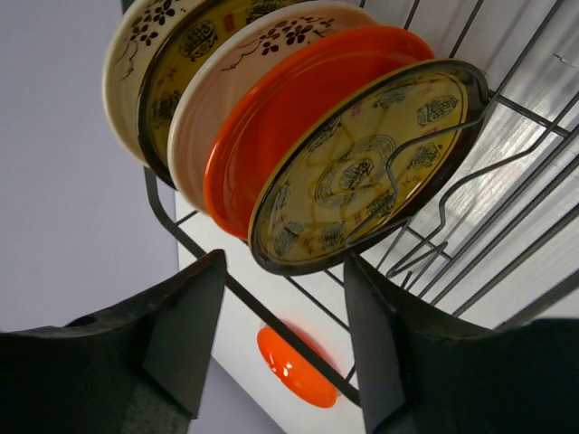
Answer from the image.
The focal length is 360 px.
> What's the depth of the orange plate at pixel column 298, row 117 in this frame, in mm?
172 millimeters.
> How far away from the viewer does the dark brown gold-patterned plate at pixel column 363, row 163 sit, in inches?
7.8 inches.
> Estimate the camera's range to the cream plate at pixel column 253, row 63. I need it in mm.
181 millimeters.
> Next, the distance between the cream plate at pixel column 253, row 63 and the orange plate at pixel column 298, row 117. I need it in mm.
39 millimeters.
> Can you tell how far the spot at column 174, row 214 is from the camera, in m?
0.565 meters.
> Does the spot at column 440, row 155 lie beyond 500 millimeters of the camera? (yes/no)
No.
